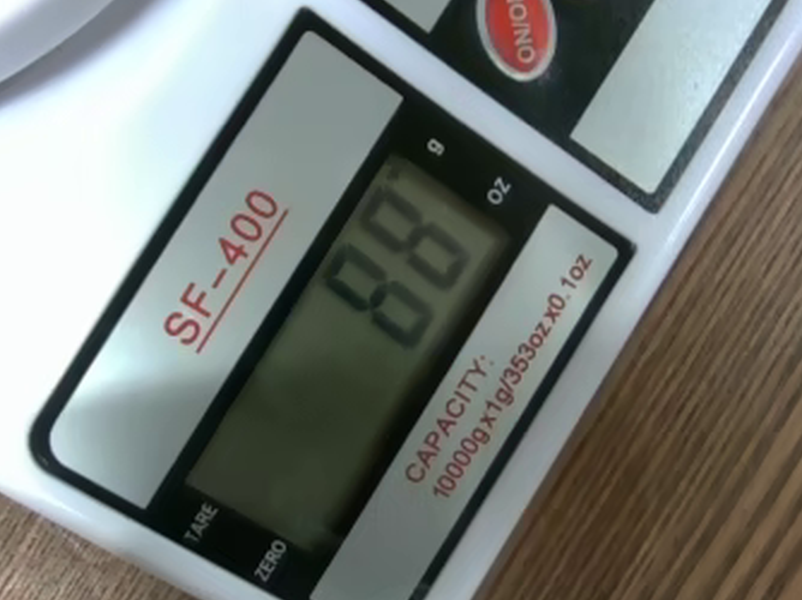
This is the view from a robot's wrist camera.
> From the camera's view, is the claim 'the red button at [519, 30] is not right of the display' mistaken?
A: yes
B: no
A
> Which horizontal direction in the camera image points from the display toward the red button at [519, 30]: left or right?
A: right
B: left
A
